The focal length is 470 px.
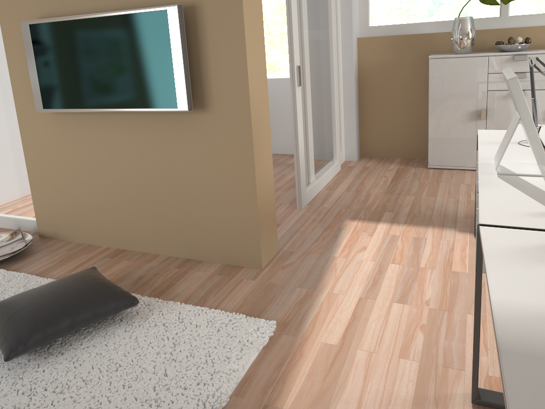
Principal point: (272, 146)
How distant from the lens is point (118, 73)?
8.95ft

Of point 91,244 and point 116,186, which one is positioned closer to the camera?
point 116,186

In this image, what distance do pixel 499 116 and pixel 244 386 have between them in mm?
3478

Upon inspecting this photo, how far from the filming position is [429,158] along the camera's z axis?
4.60 metres

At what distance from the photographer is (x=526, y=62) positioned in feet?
13.4

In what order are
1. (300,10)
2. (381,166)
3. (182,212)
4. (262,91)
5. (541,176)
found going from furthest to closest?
(381,166) > (300,10) > (182,212) > (262,91) > (541,176)

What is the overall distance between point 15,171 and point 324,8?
290cm

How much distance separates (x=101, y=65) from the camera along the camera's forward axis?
276cm

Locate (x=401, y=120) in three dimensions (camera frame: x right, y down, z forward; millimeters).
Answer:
(1369, -281, 4988)

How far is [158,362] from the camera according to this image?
77.6 inches

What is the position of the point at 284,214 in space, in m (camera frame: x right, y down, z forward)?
(0.09, 0.53, 3.64)

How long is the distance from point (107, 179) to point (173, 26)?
1197 millimetres

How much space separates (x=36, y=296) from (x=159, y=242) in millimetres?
939

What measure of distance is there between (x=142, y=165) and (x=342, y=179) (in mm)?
2109

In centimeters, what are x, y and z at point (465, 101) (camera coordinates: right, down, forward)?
(179, -42, 435)

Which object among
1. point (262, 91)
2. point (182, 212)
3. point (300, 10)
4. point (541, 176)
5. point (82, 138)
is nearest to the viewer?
point (541, 176)

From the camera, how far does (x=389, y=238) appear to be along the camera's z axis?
3101 millimetres

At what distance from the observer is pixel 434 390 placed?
176 cm

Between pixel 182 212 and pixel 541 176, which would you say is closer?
pixel 541 176

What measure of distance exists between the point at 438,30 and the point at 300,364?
12.5ft

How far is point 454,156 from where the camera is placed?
4495 mm

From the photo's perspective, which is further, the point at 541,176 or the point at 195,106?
the point at 195,106

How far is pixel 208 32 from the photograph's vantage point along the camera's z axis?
2.58 m
